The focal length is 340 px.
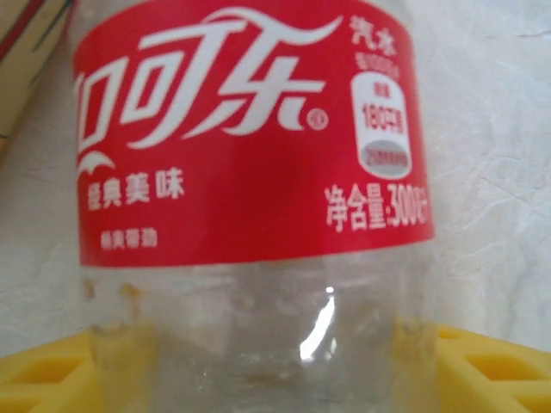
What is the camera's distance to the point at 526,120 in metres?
0.098

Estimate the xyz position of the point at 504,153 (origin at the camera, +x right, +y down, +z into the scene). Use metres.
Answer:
(0.068, -0.016, 0.097)

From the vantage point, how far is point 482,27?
0.099m

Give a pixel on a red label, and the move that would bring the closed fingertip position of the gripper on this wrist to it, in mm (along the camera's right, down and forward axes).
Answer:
(215,215), offset (-9, -34, -40)

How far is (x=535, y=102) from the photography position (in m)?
0.098

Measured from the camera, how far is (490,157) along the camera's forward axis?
0.097 m

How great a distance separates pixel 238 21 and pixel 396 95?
0.032 m

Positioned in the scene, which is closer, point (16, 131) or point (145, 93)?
point (145, 93)

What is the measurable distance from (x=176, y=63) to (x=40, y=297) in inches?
3.24

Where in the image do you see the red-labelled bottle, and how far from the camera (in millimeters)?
[250, 155], 54 millimeters

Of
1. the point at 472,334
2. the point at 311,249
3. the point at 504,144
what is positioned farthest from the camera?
the point at 504,144

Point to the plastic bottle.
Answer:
(250, 327)

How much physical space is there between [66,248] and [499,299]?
0.125m

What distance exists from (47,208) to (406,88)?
101 millimetres

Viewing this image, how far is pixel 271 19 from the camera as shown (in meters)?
0.056

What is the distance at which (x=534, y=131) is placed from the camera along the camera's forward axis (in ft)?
0.320

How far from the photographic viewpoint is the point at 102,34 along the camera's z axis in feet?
0.200

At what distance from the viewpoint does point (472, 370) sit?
6.2cm

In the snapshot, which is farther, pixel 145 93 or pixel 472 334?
pixel 472 334

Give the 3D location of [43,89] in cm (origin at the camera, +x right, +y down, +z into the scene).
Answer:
(-6.8, -3.5, 9.9)
